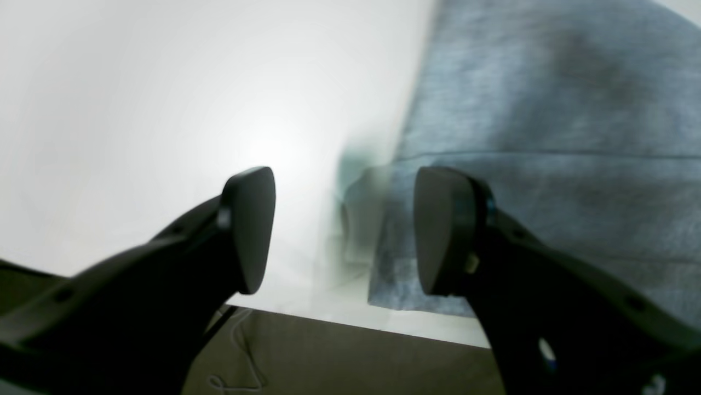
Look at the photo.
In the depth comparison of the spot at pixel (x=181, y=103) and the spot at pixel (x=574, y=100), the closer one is the spot at pixel (x=574, y=100).
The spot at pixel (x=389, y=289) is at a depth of 0.204m.
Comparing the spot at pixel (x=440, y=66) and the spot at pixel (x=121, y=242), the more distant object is the spot at pixel (x=121, y=242).
